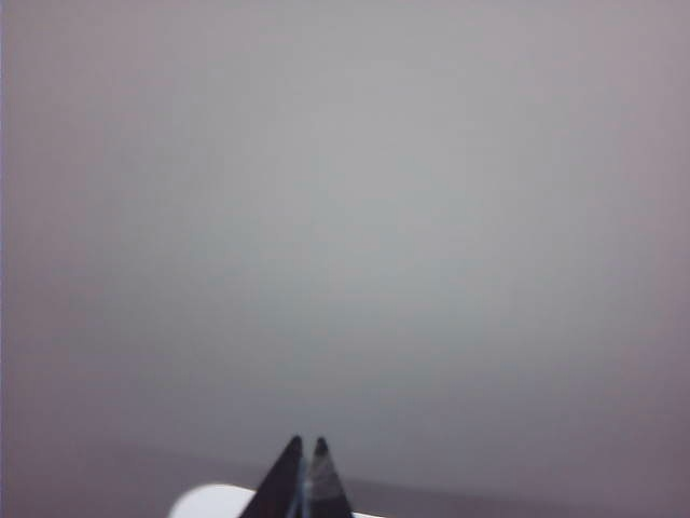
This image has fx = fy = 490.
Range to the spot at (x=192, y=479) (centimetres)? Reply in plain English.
The spot at (x=192, y=479) has a depth from the camera of 56.9 centimetres.
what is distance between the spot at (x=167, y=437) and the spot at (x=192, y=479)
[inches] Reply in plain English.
A string stretched from the spot at (x=167, y=437) to the spot at (x=192, y=479) would measure 2.2 inches.
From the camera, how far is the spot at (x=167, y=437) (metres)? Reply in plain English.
The spot at (x=167, y=437) sits 0.569 metres from the camera.
